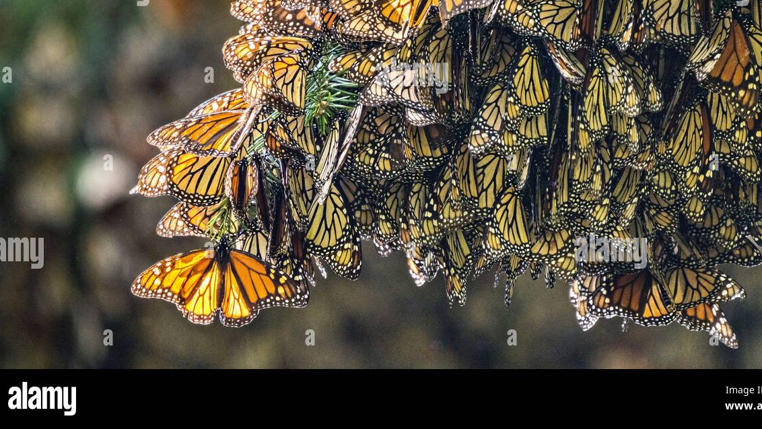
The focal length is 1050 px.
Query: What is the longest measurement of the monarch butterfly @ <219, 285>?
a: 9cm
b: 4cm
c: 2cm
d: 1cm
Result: a
